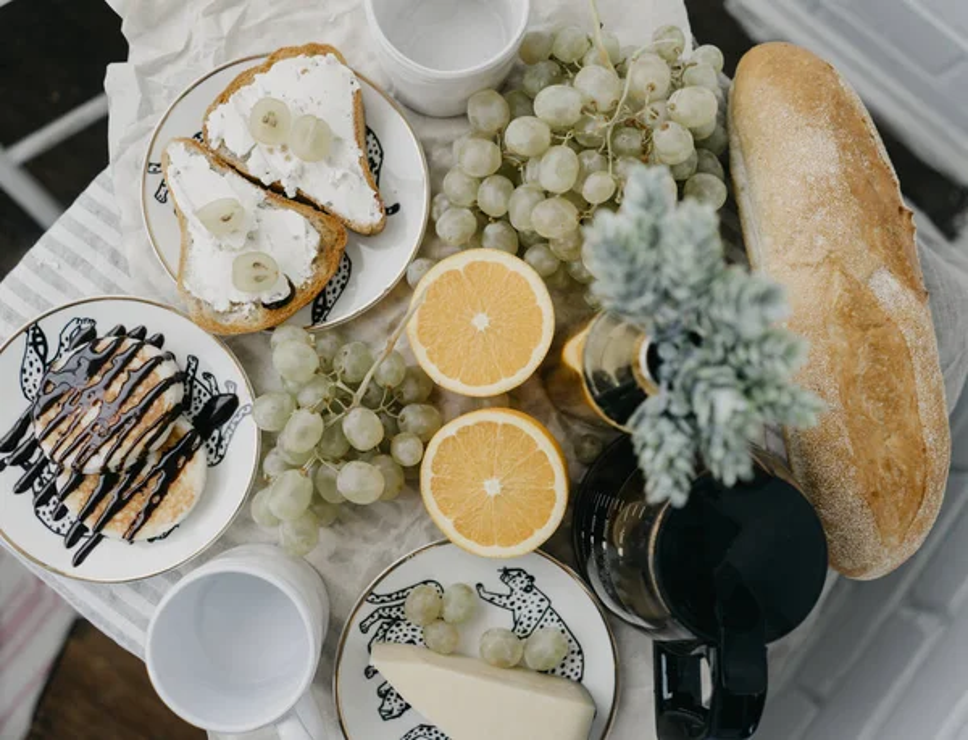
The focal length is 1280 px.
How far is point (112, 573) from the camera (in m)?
0.70
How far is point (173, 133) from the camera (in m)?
0.71
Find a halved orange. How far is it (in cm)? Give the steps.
Location: (496, 482)
Edges: (449, 423), (541, 544)
Span in pixels = sqrt((541 - 449)^2 + (544 - 423)^2) = 152 px
Actual span ≈ 7.9 cm
Distance = focal length * actual span / span in pixels = 1280 * 7.9 / 152 = 66.5 cm
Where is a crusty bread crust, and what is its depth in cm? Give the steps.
Location: (846, 305)
Edges: (783, 44), (899, 561)
Span in pixels = sqrt((899 - 783)^2 + (561 - 44)^2) = 530 px
Actual span ≈ 28.1 cm
Distance = focal length * actual span / span in pixels = 1280 * 28.1 / 530 = 67.9 cm
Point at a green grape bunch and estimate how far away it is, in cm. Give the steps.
Location: (581, 144)
Edges: (407, 276), (720, 60)
Span in pixels = sqrt((720 - 407)^2 + (276 - 60)^2) = 380 px
Actual span ≈ 20.3 cm
Distance = focal length * actual span / span in pixels = 1280 * 20.3 / 380 = 68.4 cm
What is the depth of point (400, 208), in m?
0.72
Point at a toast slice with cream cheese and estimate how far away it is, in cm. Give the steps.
Location: (300, 133)
Edges: (244, 71), (384, 224)
Span in pixels = sqrt((384 - 244)^2 + (224 - 71)^2) = 207 px
Actual span ≈ 11.4 cm
Distance = focal length * actual span / span in pixels = 1280 * 11.4 / 207 = 70.5 cm
